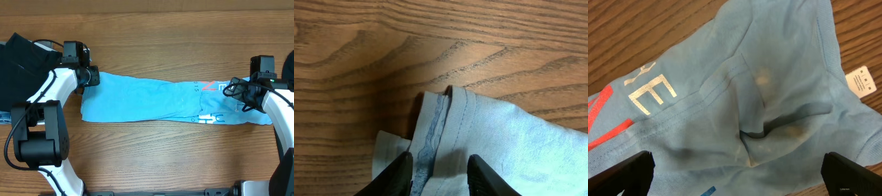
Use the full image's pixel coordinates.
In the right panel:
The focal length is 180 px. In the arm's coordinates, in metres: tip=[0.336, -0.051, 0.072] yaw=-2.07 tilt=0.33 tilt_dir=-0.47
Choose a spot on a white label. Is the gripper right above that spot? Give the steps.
White label: pixel (861, 81)
Spot straight below the gripper: (738, 127)
Error right in the image ~ 0.115 m
Error up in the image ~ 0.040 m
Image right, in the arm's axes = (cos(yaw), sin(yaw)) = (cos(-2.07), sin(-2.07)) = (-0.479, -0.878)
Image up, in the arm's axes = (-sin(yaw), cos(yaw)) = (0.878, -0.479)
Move = error right * image right + error up * image up = 0.115 * (-0.479, -0.878) + 0.040 * (0.878, -0.479) = (-0.020, -0.120) m
Goal = tip + move = (0.336, -0.051) + (-0.020, -0.120) = (0.316, -0.171) m
Length of the move = sqrt((-0.020)**2 + (-0.120)**2) = 0.122 m
Lined up (within 0.02 m)? 0.122 >= 0.02, so no
